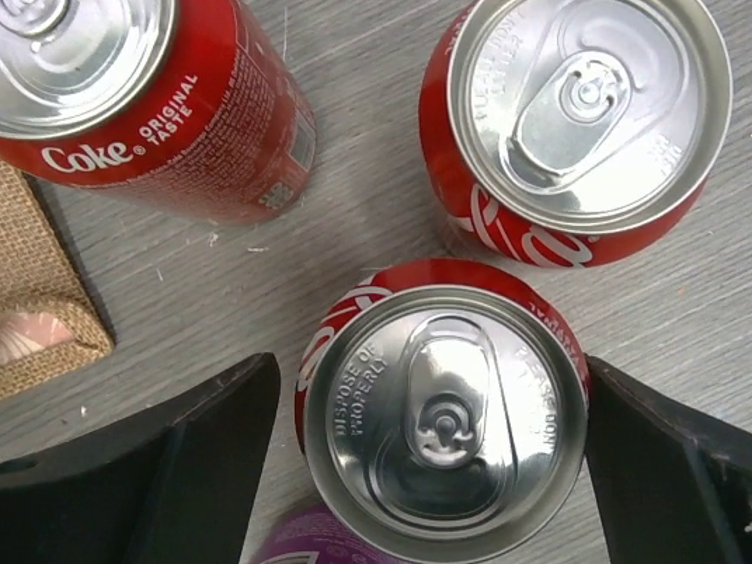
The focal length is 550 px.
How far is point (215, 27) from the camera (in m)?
0.111
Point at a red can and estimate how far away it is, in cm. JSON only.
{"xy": [577, 96], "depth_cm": 10.4}
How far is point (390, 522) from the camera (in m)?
0.104
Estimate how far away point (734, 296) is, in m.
0.217
